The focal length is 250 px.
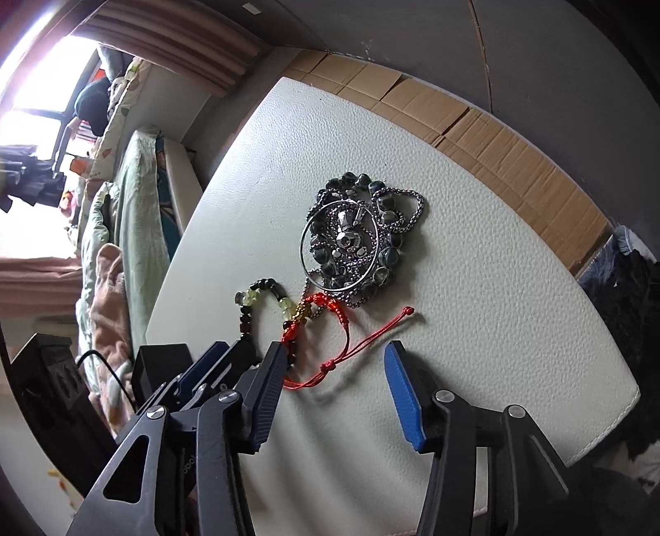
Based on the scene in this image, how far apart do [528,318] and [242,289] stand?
7.53 inches

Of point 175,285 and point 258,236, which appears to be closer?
point 258,236

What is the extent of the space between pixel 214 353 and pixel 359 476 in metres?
0.14

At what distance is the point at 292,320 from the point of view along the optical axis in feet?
0.51

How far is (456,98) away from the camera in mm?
490

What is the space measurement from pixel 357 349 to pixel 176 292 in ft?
0.82

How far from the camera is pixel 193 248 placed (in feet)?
0.82

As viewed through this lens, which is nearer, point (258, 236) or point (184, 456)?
point (184, 456)

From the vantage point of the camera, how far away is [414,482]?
0.11m

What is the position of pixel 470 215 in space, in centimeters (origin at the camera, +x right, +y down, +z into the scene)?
(6.3, -3.2, 10.2)

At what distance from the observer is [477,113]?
0.46 metres

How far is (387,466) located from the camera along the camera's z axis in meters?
0.12

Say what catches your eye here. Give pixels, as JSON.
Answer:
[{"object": "red cord bracelet", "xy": [330, 338]}]

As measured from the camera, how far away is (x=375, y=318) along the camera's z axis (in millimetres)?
129

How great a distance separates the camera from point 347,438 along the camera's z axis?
0.13 metres

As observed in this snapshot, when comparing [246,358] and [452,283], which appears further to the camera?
[246,358]

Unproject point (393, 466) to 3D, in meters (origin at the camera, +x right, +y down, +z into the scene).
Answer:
(0.034, 0.104, 0.115)

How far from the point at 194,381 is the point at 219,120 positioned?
5.143 feet
